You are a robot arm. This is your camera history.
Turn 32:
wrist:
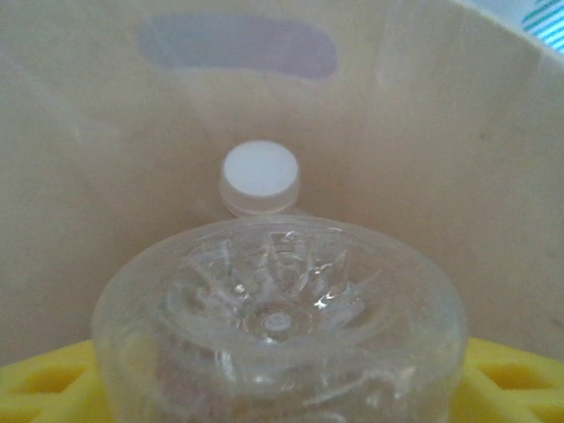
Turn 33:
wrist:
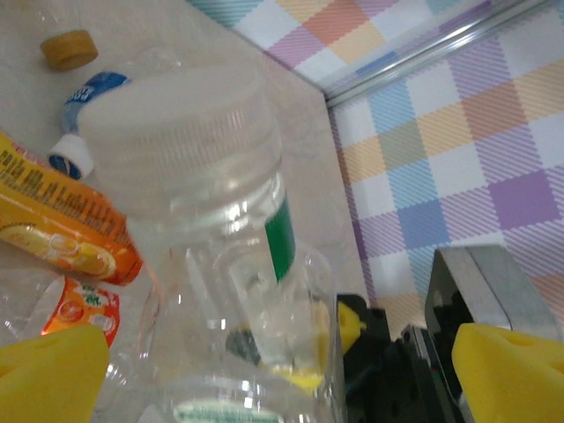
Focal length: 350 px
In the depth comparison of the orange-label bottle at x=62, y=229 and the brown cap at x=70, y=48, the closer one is the orange-label bottle.
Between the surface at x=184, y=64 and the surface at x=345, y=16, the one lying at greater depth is the surface at x=345, y=16.
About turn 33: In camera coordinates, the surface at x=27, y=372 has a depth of 6.6 cm.
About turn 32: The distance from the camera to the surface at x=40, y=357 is 7.1 cm.
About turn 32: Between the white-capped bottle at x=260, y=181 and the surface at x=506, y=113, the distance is 10.2 cm.
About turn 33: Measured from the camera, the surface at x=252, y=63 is 57.3 cm away.
